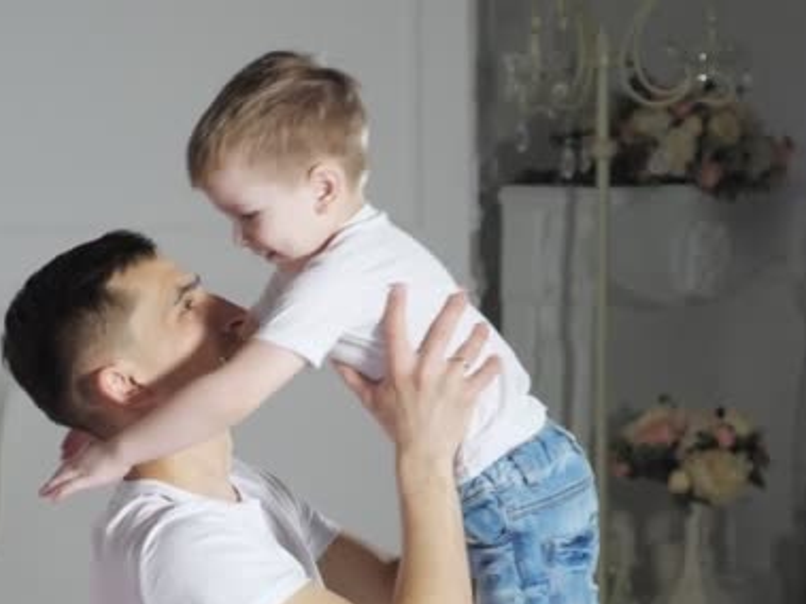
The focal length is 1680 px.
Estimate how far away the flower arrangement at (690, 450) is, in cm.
383.4
